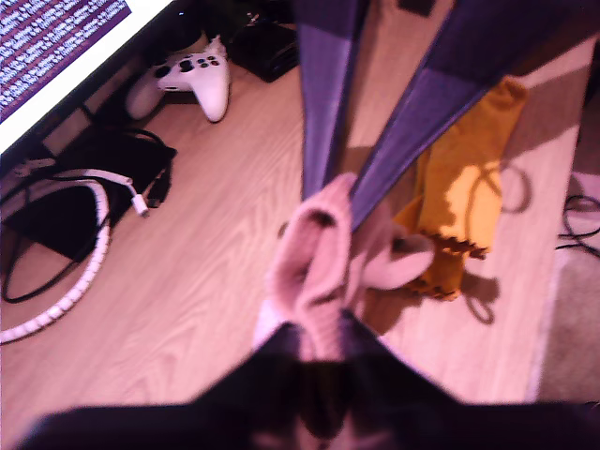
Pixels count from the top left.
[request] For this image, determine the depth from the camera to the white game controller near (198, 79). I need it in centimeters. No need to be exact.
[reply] The camera is 56 centimeters from the white game controller near (198, 79).
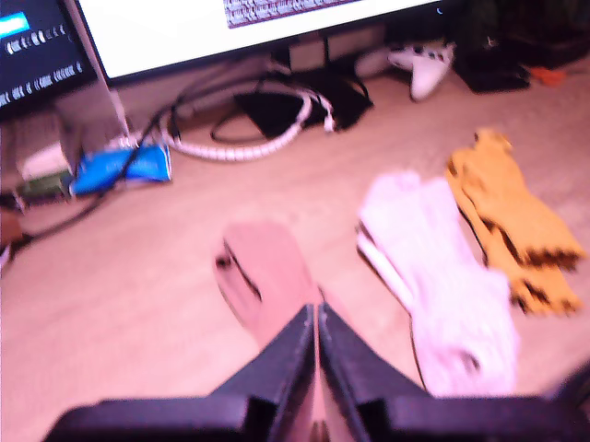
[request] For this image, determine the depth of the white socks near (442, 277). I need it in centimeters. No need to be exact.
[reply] The camera is 36 centimeters from the white socks near (442, 277).
